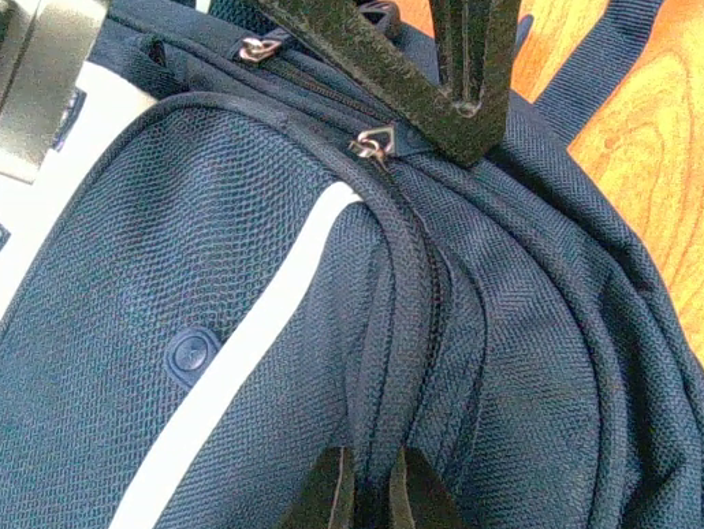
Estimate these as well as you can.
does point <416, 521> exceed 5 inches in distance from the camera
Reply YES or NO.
NO
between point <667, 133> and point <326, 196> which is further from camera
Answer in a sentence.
My answer is point <667, 133>.
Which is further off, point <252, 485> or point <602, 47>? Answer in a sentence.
That's point <602, 47>.
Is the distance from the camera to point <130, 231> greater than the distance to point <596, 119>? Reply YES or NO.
NO
